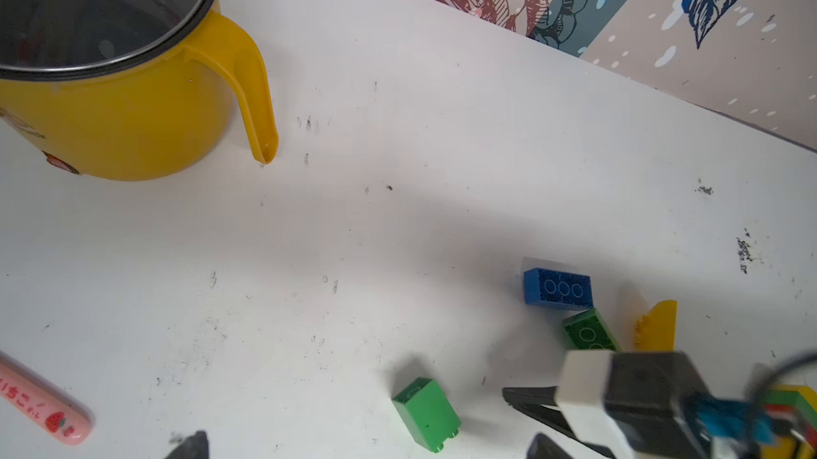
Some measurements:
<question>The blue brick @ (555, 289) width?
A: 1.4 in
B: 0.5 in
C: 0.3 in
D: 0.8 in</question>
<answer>A</answer>
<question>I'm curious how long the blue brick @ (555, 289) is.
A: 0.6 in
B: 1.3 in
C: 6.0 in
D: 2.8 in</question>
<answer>D</answer>
